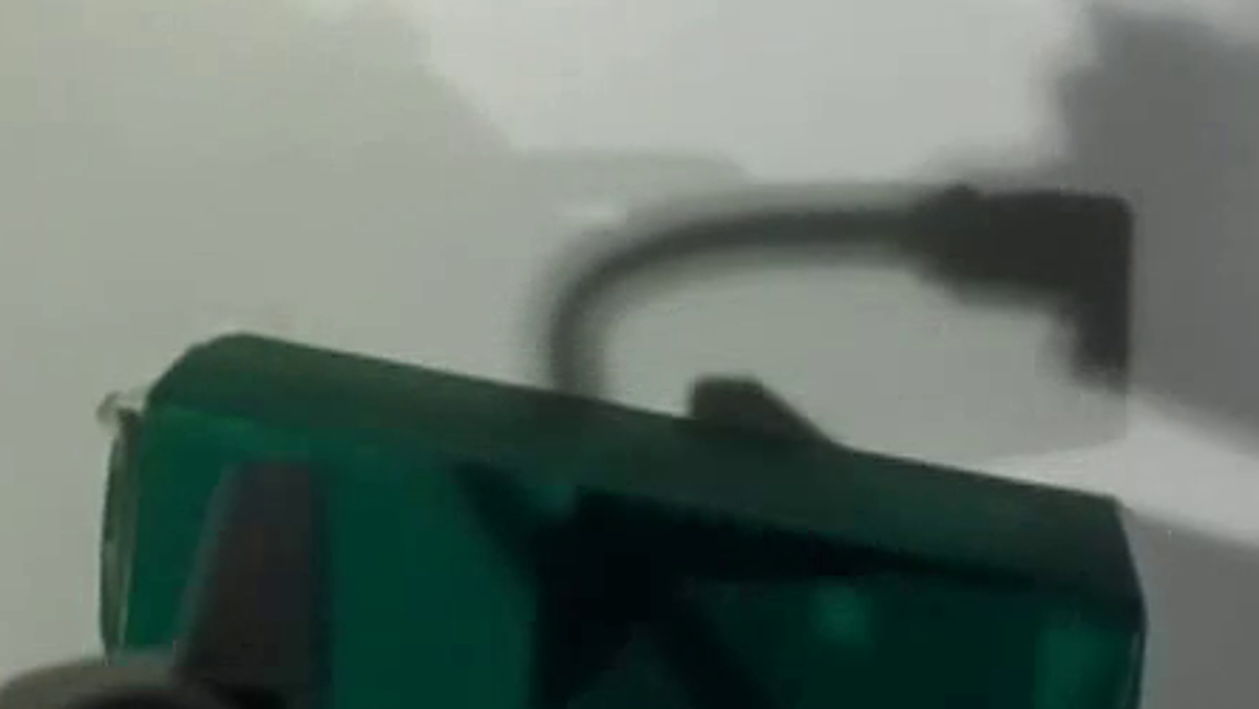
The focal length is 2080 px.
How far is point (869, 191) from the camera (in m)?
0.248
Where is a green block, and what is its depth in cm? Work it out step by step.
Position in the image: (786, 628)
Opposite edges: (110, 486), (1134, 702)
Apparent size = sqrt((1134 - 110)**2 + (702 - 486)**2) = 1047 px
Actual size ~ 11.4 cm
Depth = focal length * actual size / apparent size = 2080 * 11.4 / 1047 = 22.6 cm
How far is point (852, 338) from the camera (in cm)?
25.3
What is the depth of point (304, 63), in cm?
25.8
